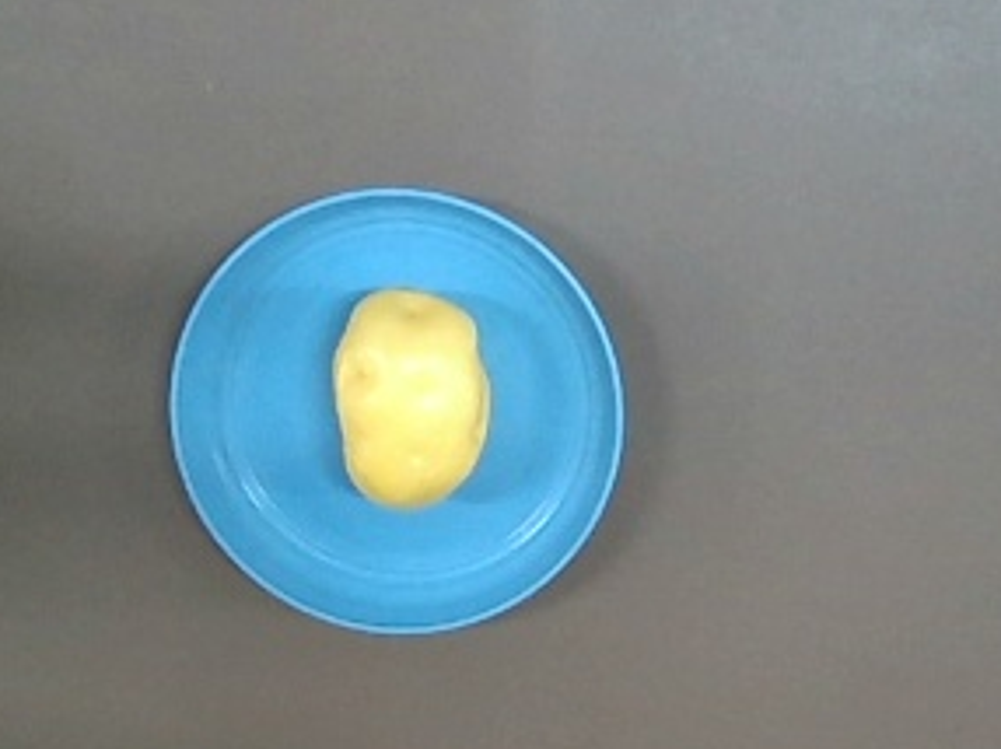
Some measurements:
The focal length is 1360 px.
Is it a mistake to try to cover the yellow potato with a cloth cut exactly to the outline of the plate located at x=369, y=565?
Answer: no
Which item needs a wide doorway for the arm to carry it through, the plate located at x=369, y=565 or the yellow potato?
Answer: the plate
